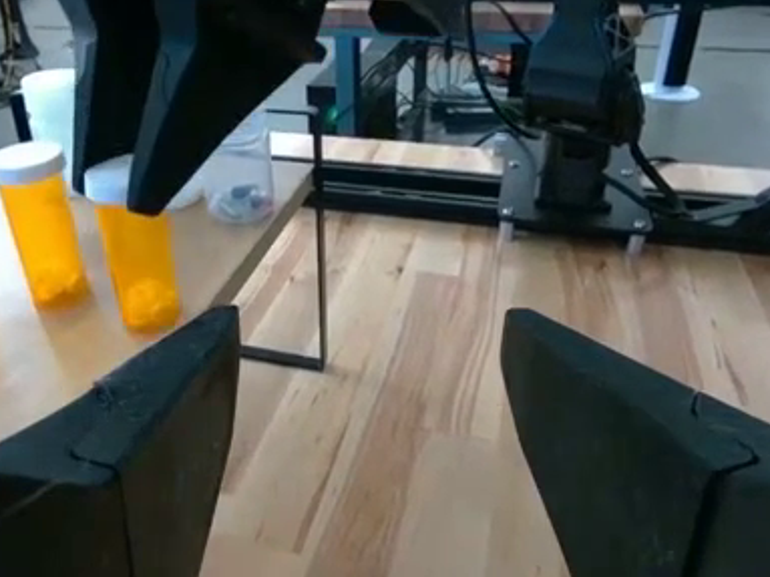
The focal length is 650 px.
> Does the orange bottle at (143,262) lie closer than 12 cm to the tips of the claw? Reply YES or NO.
NO
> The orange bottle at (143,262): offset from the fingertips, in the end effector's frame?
left by 7.6 cm, down by 3.8 cm, forward by 12.2 cm
